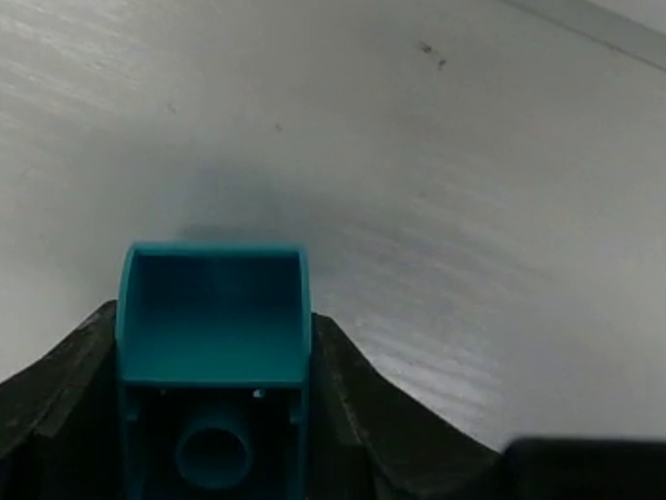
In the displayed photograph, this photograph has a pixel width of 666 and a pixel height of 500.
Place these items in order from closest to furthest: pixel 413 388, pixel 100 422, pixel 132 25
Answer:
pixel 100 422 → pixel 132 25 → pixel 413 388

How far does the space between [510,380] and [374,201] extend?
57 mm

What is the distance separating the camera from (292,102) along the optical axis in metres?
0.154

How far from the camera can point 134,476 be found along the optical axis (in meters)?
0.127

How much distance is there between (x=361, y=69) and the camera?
0.506ft

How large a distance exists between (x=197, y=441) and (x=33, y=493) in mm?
54

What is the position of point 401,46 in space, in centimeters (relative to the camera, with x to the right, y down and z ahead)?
(1.4, -4.1, 15.4)

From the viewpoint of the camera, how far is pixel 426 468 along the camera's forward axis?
0.242 ft

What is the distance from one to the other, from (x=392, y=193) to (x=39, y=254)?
0.078 metres

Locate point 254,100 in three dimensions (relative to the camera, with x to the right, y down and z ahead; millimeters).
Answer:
(-16, -31, 153)

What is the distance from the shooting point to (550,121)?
0.164m

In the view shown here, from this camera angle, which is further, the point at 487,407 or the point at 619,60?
the point at 487,407

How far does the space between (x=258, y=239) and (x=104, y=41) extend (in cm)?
5.2

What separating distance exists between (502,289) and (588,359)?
2.9 centimetres

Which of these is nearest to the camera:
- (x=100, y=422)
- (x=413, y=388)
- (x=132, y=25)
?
(x=100, y=422)

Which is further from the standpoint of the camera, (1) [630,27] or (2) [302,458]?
(1) [630,27]

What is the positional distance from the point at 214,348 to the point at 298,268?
23 millimetres

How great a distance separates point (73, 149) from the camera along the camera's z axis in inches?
5.94

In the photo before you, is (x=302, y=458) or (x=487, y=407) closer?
(x=302, y=458)

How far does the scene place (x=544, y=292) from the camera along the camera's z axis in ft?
0.582

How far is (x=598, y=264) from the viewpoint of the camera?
0.177m

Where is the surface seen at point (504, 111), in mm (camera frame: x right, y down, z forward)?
(36, -29, 161)

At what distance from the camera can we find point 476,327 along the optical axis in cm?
17.8
